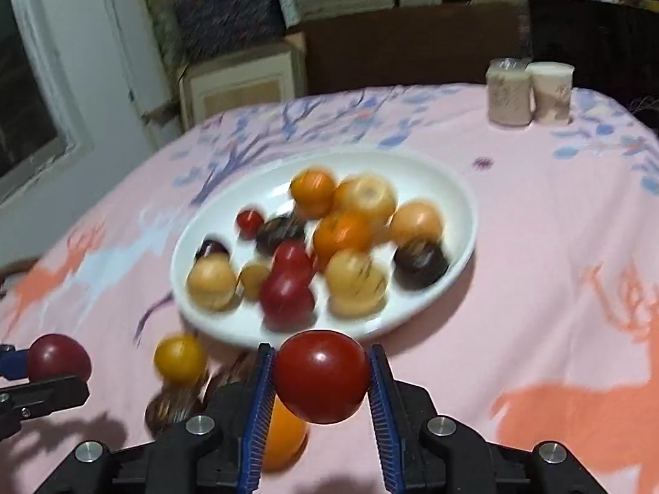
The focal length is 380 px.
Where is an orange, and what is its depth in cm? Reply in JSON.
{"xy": [338, 232], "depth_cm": 26.9}
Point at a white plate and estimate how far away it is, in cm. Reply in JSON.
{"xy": [416, 176], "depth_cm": 34.7}
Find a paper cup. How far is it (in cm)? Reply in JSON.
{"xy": [551, 80], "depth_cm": 40.0}
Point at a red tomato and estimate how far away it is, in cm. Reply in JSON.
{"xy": [321, 374], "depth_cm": 10.4}
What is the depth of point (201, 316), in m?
0.249
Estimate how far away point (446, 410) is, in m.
0.187
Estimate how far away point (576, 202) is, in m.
0.299
